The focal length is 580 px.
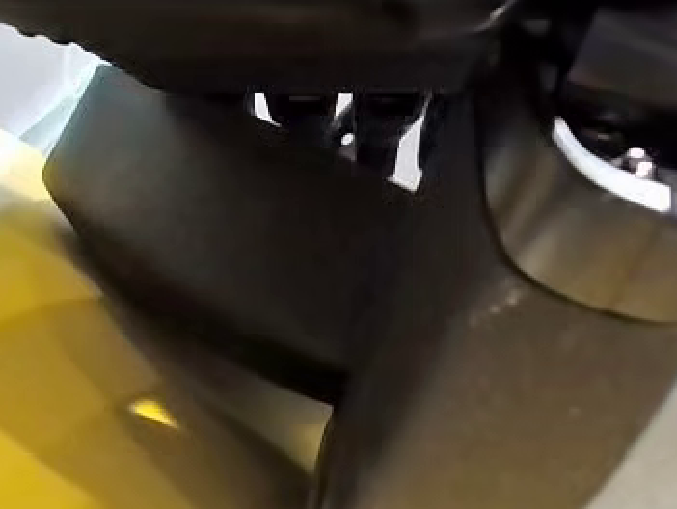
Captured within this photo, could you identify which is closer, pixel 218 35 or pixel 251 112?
pixel 218 35

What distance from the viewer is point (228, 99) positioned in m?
0.09

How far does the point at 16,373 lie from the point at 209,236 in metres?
0.03

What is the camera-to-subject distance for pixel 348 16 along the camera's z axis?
0.181ft

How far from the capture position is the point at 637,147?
61 millimetres

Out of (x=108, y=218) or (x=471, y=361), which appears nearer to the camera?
(x=471, y=361)

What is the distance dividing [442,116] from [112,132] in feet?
0.19

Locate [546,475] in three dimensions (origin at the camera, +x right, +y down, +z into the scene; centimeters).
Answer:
(2.6, 2.7, 7.4)

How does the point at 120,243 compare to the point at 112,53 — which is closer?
the point at 112,53

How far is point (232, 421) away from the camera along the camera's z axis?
0.10 meters

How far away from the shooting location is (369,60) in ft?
0.21

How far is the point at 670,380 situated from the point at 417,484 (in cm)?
3.2

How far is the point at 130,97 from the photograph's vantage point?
3.96 inches

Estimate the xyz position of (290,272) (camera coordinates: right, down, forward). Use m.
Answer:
(-0.007, 0.003, 0.085)

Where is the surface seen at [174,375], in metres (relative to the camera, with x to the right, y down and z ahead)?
(-0.028, 0.020, 0.102)

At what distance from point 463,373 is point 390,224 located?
0.075 feet

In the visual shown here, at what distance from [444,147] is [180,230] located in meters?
0.05

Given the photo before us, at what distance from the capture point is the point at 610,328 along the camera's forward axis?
0.06m

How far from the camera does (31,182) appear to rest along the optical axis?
113mm

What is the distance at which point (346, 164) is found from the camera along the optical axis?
0.279 feet

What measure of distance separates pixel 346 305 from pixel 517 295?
0.093 feet
